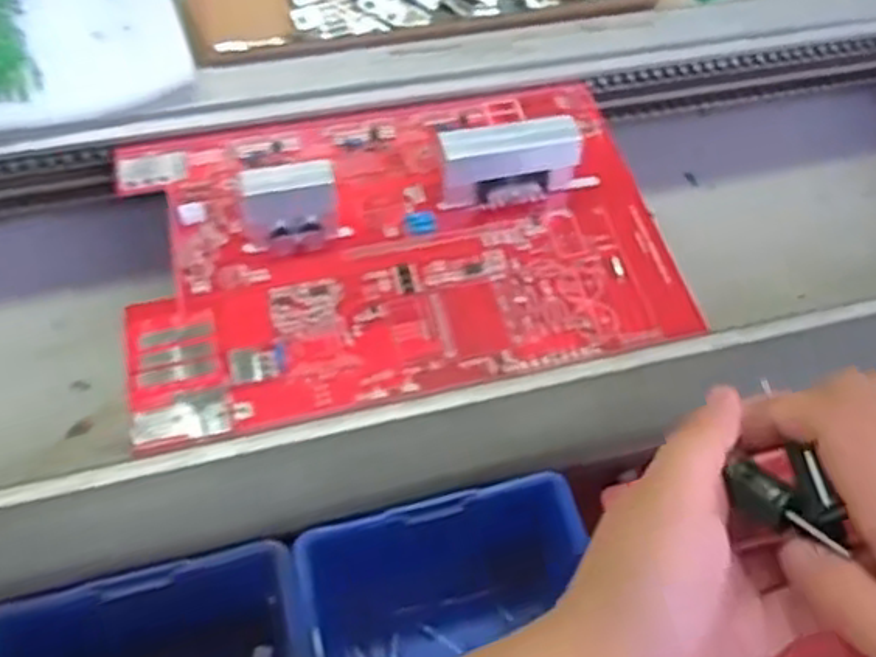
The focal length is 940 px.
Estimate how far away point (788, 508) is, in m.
0.300
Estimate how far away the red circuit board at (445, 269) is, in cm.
49.9
